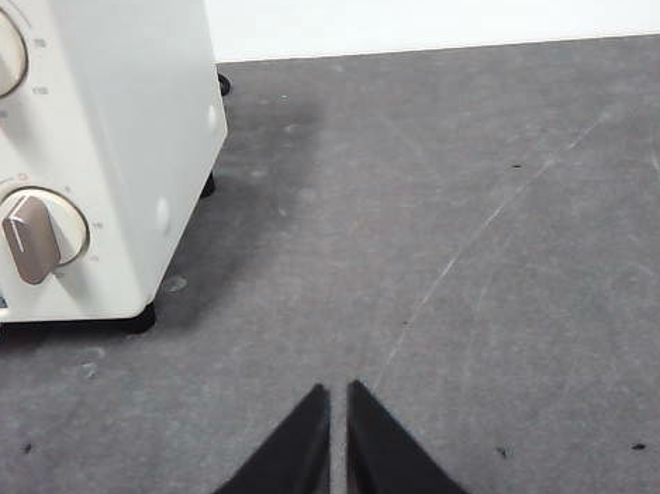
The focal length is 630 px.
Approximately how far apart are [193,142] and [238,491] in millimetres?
308

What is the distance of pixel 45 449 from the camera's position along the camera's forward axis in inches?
10.45

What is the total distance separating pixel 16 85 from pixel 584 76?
0.50 metres

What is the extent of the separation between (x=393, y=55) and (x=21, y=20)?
504 mm

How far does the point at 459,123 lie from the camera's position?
51.5 centimetres

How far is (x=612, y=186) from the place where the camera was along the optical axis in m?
0.41

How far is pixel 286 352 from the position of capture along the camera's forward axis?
30.4 centimetres

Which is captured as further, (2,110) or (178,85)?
(178,85)

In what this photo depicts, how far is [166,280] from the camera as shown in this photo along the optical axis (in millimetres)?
361

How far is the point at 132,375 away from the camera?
0.979 ft

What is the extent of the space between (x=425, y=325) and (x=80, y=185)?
169 millimetres

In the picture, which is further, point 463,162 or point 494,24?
point 494,24

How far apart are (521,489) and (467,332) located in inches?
3.42

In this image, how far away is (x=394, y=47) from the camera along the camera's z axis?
684 mm

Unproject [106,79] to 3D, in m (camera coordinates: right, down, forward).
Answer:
(-0.089, -0.067, 0.255)

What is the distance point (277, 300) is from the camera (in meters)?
0.34

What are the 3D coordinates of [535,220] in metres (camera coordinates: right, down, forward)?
(0.124, -0.016, 0.384)

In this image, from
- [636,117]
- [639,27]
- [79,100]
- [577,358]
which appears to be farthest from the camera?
[639,27]

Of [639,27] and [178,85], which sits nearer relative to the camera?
[178,85]

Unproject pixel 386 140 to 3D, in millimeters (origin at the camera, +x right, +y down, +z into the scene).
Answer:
(44, -84, 499)

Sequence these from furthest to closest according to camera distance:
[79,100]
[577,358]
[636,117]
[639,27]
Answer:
1. [639,27]
2. [636,117]
3. [577,358]
4. [79,100]

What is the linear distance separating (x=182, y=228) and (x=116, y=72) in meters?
0.10

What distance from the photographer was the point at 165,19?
1.074ft
